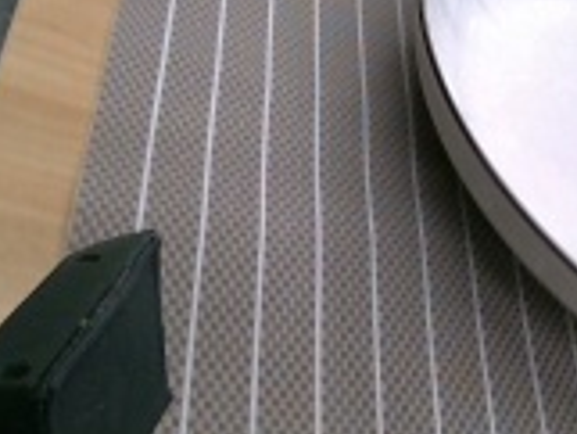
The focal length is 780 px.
Of the point at (127, 23) and the point at (87, 238), the more distant from the viewpoint is the point at (127, 23).
The distance of the point at (478, 252) from the point at (403, 62) is about 6.0 cm.
Relative to the camera, the point at (535, 213) sits at a depth of 19.2 cm.
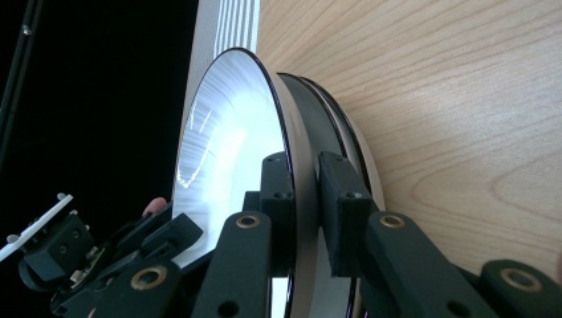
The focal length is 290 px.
Of the point at (219, 104) and the point at (158, 102), the more distant from the viewpoint is the point at (158, 102).
The distance of the point at (471, 13) from the point at (101, 277) is about 27.4 cm.
Relative to the camera, the point at (101, 277) sits at a depth of 21.4 cm.
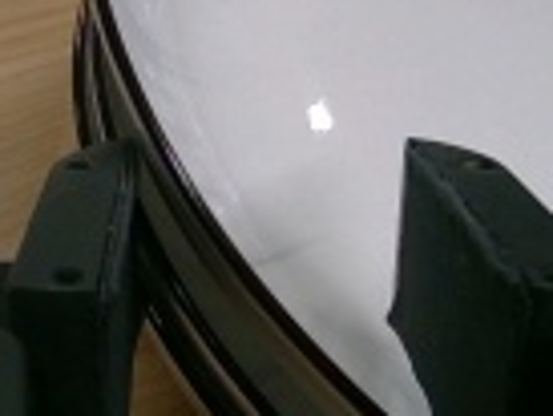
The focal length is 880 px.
Of the point at (542, 54) and the point at (349, 409), the more distant from the viewpoint is the point at (542, 54).
The distance of the point at (429, 26) from the point at (429, 111) is about 2.0 cm.
Relative to the camera, the point at (62, 377) sits at a depth of 7.0 cm.
